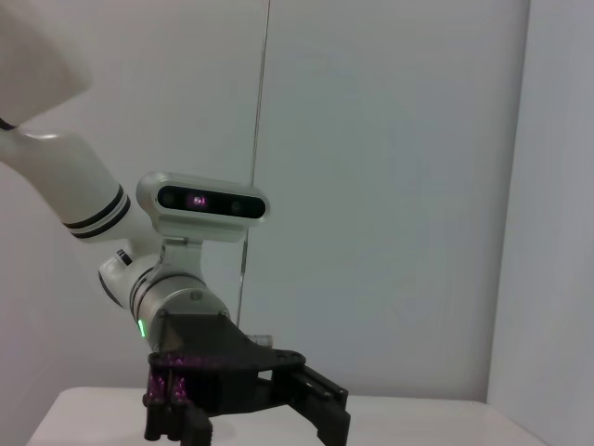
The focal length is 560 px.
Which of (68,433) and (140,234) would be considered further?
(68,433)

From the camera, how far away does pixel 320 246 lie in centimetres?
79.1

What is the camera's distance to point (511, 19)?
80.4 cm

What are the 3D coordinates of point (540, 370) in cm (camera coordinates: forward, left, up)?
(71.2, -29.8, -18.2)

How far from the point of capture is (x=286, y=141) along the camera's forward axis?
773mm

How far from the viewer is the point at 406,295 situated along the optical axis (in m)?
0.81

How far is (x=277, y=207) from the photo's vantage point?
0.78 meters

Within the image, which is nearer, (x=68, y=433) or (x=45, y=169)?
(x=45, y=169)

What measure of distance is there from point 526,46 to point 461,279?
34.3cm

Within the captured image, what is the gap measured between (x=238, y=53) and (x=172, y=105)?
112mm

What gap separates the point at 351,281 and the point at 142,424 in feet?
1.09

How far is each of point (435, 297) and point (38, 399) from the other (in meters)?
0.57

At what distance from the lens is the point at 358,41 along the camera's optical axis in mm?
773

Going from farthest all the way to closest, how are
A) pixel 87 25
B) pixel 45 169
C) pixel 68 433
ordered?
pixel 87 25 > pixel 68 433 > pixel 45 169

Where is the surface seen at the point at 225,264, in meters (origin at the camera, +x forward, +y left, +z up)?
(0.780, 0.107, -0.055)

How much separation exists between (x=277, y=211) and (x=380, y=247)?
0.16 meters

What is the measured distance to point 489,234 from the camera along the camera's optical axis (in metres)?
0.82

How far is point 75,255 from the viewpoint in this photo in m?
0.76

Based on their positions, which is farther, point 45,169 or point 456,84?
point 456,84

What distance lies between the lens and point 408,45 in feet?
2.57

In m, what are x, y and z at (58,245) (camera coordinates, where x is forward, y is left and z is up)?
(0.753, 0.326, -0.028)

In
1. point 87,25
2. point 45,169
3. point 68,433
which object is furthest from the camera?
point 87,25

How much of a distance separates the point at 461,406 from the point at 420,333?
0.11 metres
